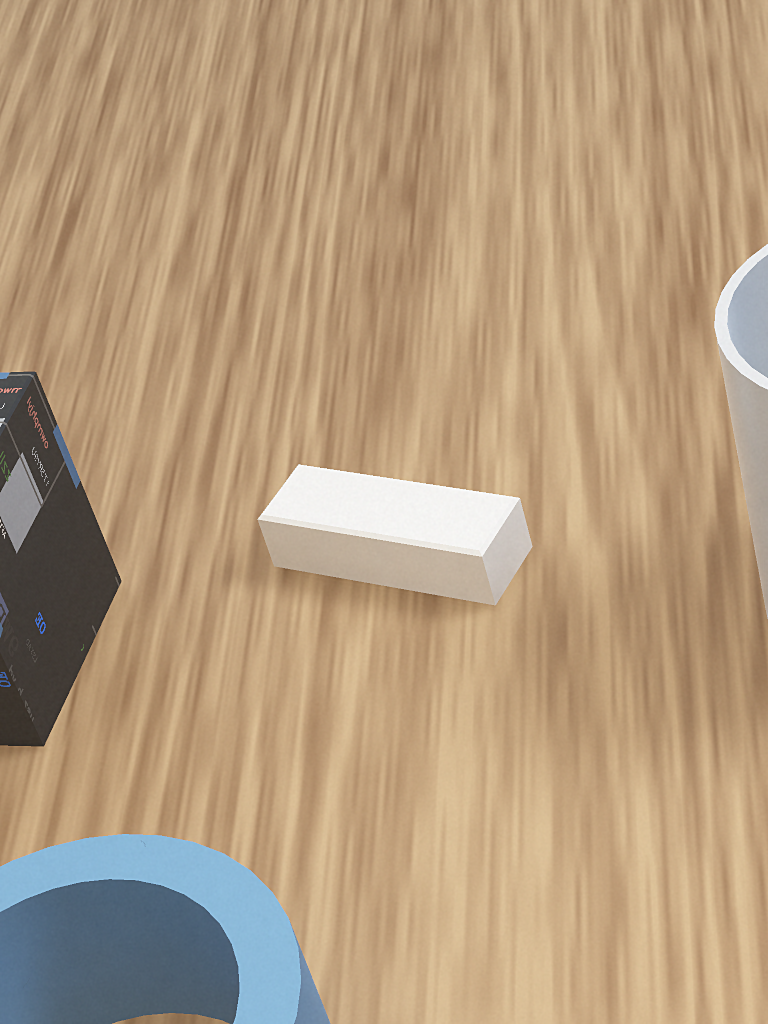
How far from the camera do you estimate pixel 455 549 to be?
24.73 inches

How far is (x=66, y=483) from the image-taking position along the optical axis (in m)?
0.649

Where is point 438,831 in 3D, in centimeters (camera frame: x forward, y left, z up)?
(57.9, -1.3, -7.8)

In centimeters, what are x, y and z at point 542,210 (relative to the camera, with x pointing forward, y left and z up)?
(77.9, -5.2, 9.9)

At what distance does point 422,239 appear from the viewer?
2.568ft

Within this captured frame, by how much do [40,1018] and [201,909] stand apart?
0.060 meters

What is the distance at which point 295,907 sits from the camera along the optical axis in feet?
1.873

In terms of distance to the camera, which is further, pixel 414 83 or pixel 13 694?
pixel 414 83

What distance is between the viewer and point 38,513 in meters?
0.634

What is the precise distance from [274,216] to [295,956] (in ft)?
1.232

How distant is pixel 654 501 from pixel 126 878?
203 millimetres

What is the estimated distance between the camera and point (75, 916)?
533 mm

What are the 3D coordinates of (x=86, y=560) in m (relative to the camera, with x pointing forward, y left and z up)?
(0.660, 0.083, -0.014)

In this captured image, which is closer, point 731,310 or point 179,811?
point 731,310

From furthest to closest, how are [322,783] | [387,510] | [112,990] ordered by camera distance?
1. [387,510]
2. [322,783]
3. [112,990]

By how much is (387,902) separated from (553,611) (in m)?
0.103

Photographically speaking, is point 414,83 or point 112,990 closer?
point 112,990

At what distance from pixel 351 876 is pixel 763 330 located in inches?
6.59

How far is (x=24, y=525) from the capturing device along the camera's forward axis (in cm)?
62.6

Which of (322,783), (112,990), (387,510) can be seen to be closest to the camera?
(112,990)

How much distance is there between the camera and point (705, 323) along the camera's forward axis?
0.711m

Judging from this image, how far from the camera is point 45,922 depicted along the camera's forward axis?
53.2 cm

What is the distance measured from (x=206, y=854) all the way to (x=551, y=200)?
328 mm
